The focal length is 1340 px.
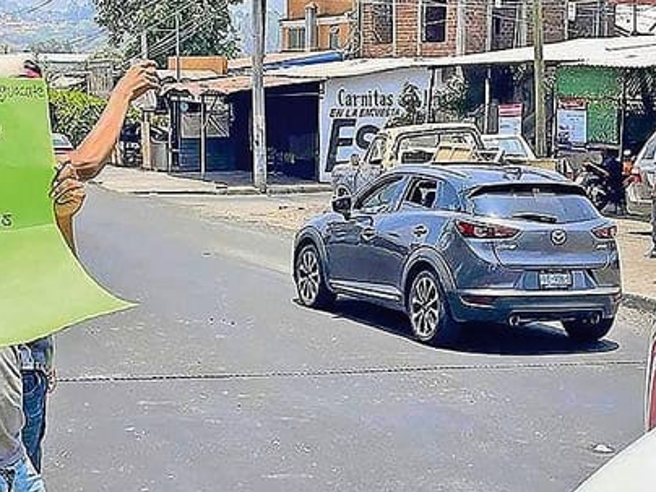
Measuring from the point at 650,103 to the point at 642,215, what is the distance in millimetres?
5270

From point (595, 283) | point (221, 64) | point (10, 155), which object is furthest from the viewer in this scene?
point (221, 64)

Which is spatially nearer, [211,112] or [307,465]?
[307,465]

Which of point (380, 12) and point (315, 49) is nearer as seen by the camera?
point (380, 12)

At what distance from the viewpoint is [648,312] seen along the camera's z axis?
14.1m

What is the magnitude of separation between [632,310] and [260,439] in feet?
23.3

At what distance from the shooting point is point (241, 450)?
796 cm

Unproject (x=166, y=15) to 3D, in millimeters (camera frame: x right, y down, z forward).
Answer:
(-7527, -10741, 62472)

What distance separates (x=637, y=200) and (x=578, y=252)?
35.1 feet

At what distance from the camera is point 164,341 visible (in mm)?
11906

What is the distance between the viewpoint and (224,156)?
150 ft

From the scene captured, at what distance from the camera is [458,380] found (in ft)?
33.4

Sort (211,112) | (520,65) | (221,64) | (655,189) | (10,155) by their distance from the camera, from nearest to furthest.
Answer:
(10,155)
(655,189)
(520,65)
(211,112)
(221,64)

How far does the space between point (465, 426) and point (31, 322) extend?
5949mm

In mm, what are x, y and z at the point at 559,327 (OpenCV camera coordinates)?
(2254, 791, 13026)

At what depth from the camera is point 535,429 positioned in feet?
28.3

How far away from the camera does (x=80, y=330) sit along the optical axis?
1262cm

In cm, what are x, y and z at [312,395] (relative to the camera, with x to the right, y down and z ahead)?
(-11, 108, 962)

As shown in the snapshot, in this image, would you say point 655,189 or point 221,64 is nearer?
point 655,189

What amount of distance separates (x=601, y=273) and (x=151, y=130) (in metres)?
36.3

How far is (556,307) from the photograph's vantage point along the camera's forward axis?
11.3 metres

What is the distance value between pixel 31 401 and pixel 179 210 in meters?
25.0

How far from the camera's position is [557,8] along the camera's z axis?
42.9m
